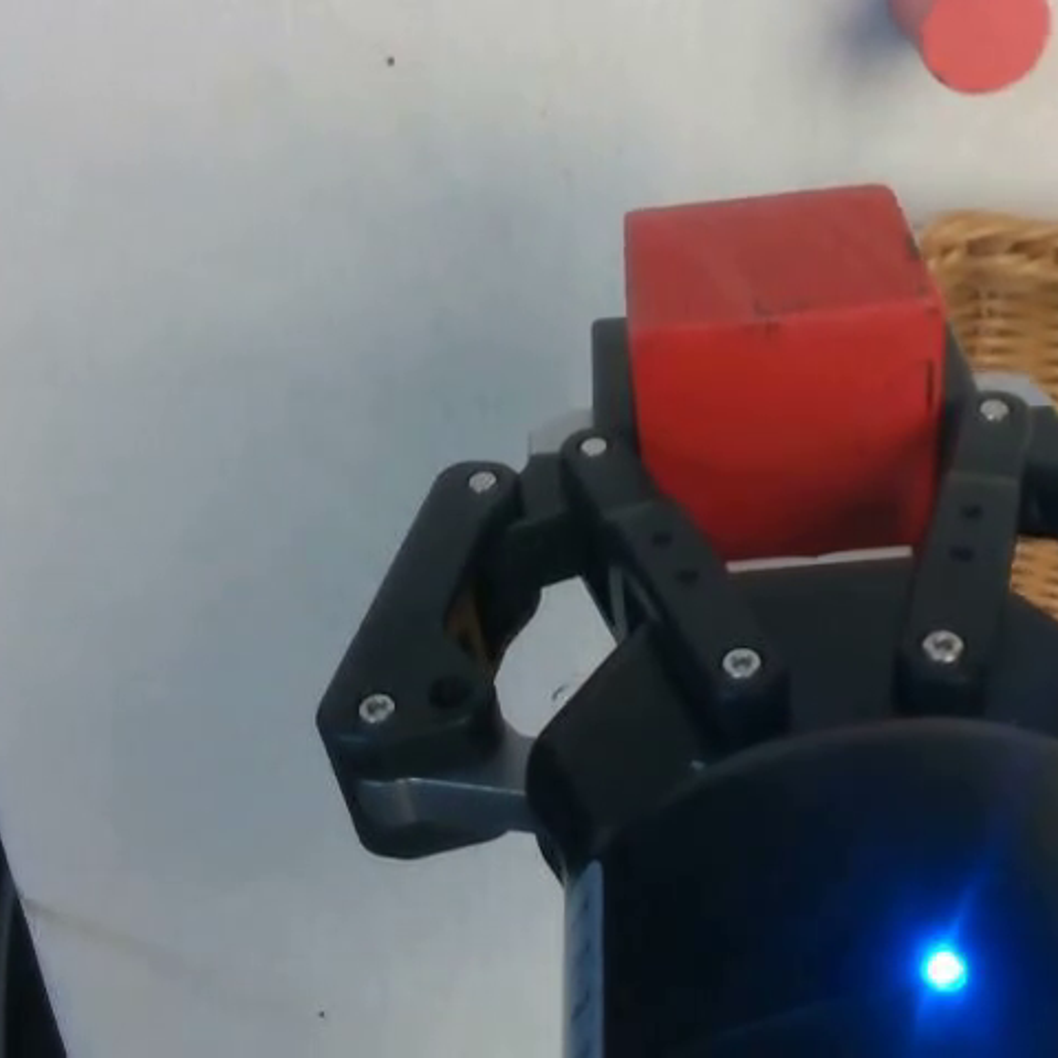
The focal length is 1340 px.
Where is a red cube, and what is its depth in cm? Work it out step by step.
Location: (783, 355)
Edge pixels: (634, 389), (944, 361)
Size in the image = √((944 − 634)² + (389 − 361)²) = 311 px
Real size ≈ 4.2 cm
Distance = focal length × real size / size in the image = 1340 × 4.2 / 311 = 18.1 cm
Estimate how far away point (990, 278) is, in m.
0.384
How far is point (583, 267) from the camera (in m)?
0.395
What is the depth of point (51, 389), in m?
0.424
